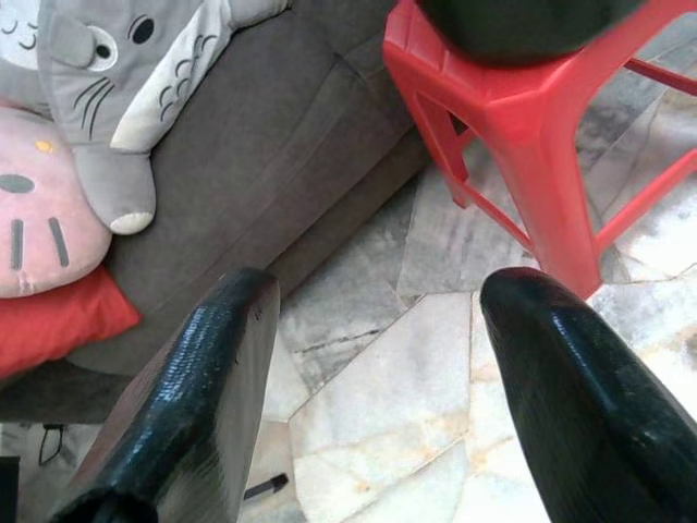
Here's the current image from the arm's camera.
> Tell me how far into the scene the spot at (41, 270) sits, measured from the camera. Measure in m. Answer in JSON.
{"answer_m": 0.597}
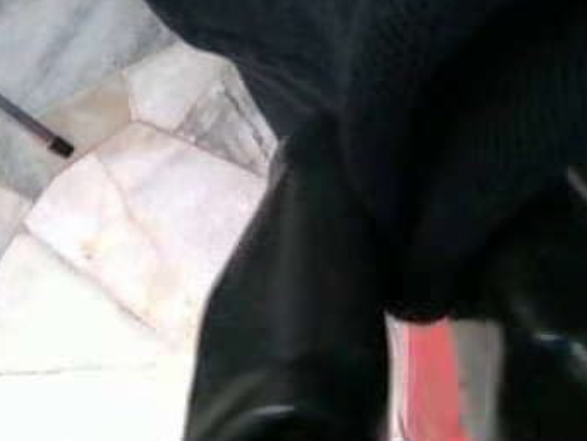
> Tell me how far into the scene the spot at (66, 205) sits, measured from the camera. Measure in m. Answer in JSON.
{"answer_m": 1.019}
